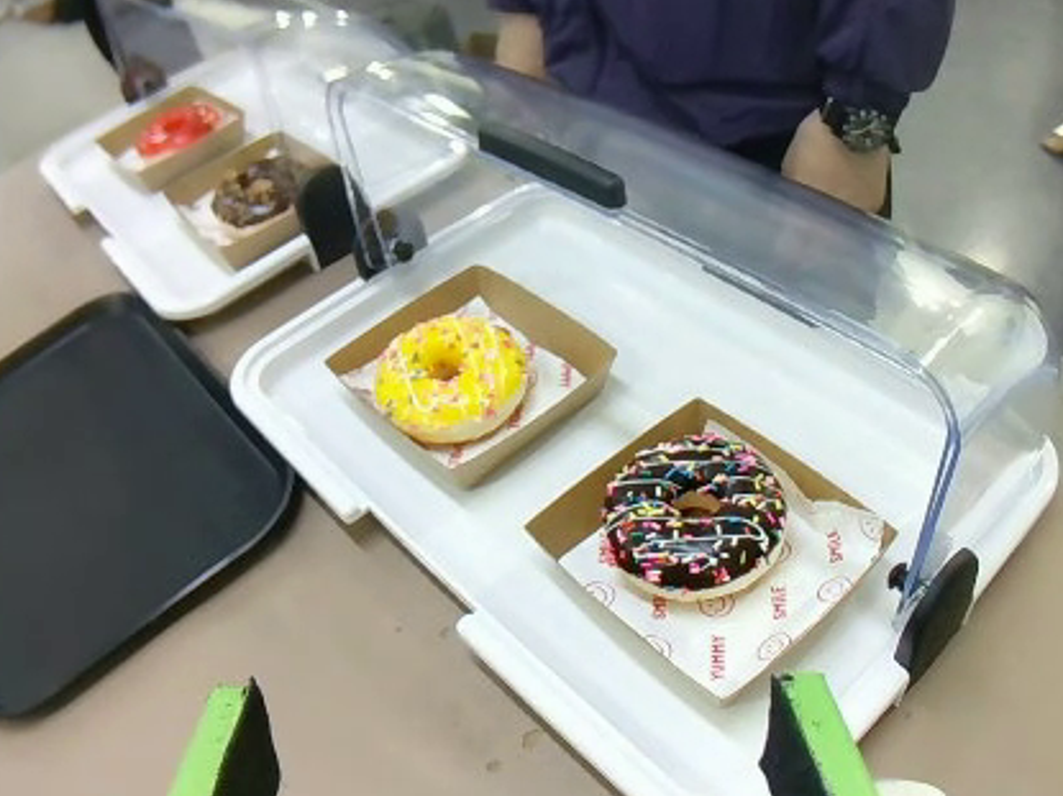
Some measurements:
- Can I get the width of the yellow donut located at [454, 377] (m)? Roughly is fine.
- 0.09m
